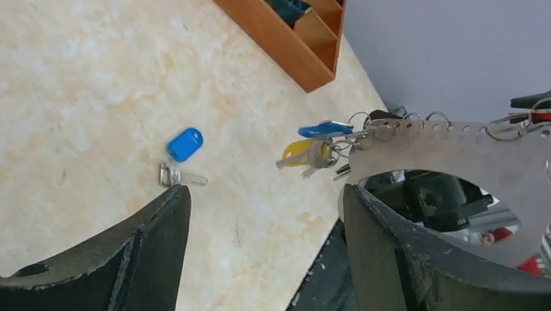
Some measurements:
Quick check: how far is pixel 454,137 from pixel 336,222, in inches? ~13.7 inches
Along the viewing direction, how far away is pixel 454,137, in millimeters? ~196 millimeters
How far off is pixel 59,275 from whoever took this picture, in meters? ~0.066 meters
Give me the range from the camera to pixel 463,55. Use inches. ~28.6 inches
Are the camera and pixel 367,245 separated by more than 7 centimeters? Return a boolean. true
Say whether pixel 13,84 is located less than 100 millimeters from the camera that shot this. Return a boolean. false
